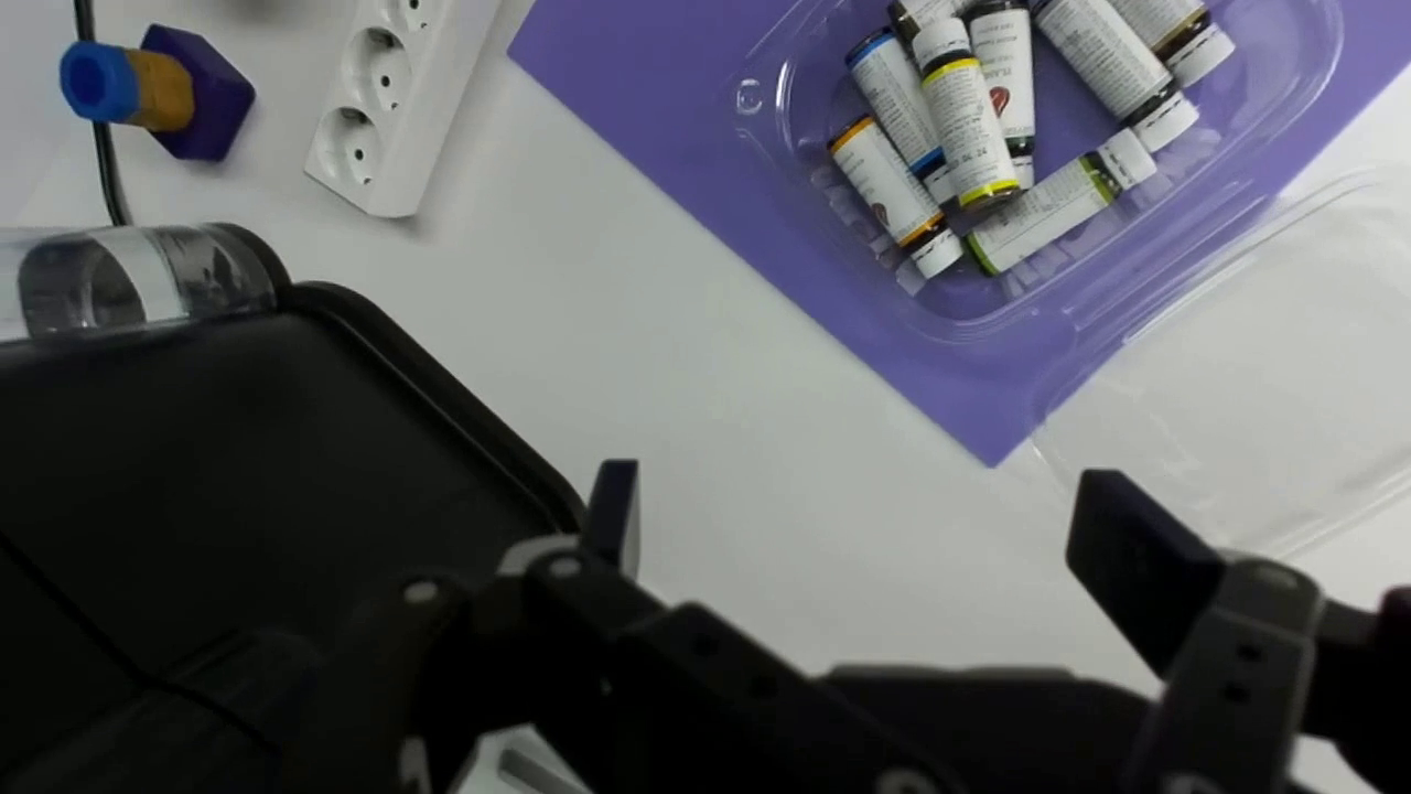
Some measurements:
If the white power strip is to end up where the lid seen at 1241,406 is now, must it go left or right in the camera view? Right.
Turn the image a quarter turn anticlockwise: which of the lid or the white power strip is then nearer the left-hand edge? The white power strip.
After turning this image a quarter turn clockwise, is the white power strip above or below the bottle seen at 1085,185? Above.
